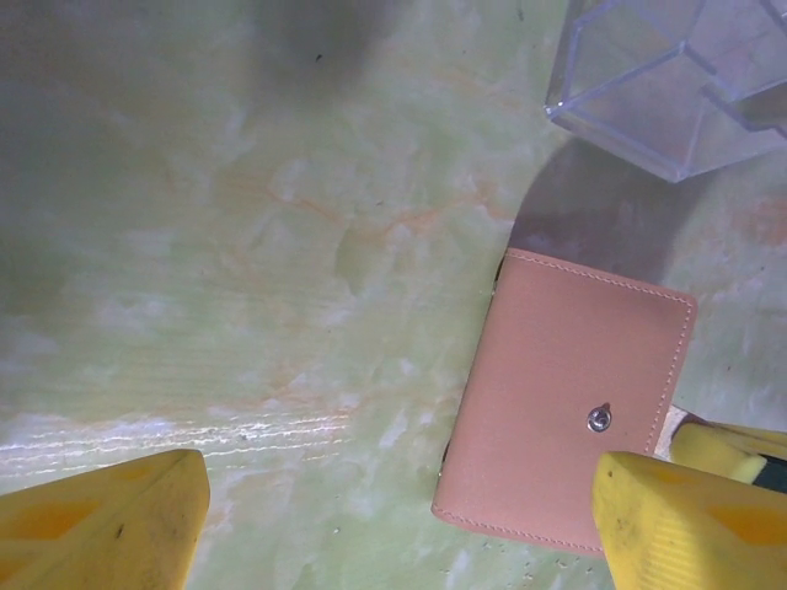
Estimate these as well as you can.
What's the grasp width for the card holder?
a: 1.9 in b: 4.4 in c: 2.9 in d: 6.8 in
c: 2.9 in

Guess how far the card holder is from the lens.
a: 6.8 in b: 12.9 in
a: 6.8 in

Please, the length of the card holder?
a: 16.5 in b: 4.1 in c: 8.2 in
b: 4.1 in

